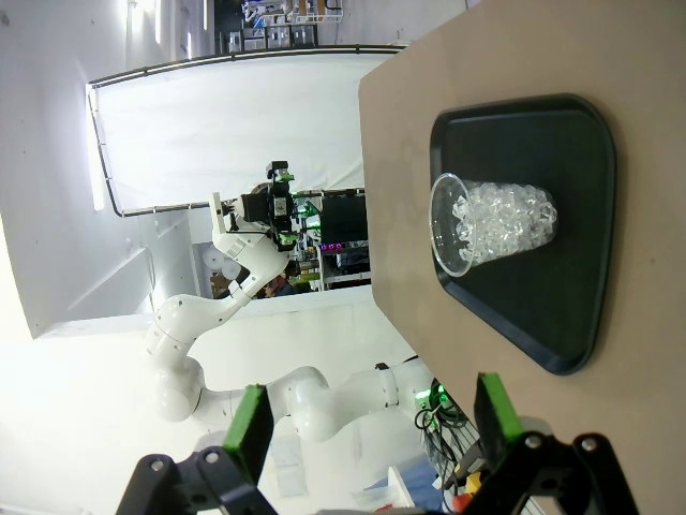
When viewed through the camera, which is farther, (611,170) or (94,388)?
(94,388)

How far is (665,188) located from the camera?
20.7cm

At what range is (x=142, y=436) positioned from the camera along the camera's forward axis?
117.6 cm

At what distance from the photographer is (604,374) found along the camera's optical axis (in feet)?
0.989

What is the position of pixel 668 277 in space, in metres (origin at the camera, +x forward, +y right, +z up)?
(0.216, 0.252, -0.006)

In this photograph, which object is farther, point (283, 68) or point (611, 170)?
point (283, 68)

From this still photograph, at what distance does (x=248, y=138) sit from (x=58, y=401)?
166.0 cm

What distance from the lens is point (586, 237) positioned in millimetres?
303

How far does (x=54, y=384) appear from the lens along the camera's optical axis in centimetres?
111.6

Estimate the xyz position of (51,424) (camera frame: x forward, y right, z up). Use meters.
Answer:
(1.133, -1.074, -0.589)

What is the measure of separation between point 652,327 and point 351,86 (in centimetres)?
212.6

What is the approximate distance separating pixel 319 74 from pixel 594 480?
224.8 cm

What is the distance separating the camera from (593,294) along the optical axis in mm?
304

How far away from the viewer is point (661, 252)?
0.220 m

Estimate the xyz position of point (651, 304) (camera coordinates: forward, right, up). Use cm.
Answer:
(23.7, 25.3, -2.7)

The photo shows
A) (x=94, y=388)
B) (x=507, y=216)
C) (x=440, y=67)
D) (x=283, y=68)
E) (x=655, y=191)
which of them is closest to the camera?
(x=655, y=191)

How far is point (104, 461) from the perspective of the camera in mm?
1181

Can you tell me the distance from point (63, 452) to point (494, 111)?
5.626 feet

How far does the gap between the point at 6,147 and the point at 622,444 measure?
10.595 feet

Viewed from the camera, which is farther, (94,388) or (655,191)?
(94,388)

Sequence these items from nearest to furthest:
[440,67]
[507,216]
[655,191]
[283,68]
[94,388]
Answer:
[655,191] → [507,216] → [440,67] → [94,388] → [283,68]

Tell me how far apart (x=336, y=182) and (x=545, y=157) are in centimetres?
202.1

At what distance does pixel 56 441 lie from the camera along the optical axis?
3.759 feet
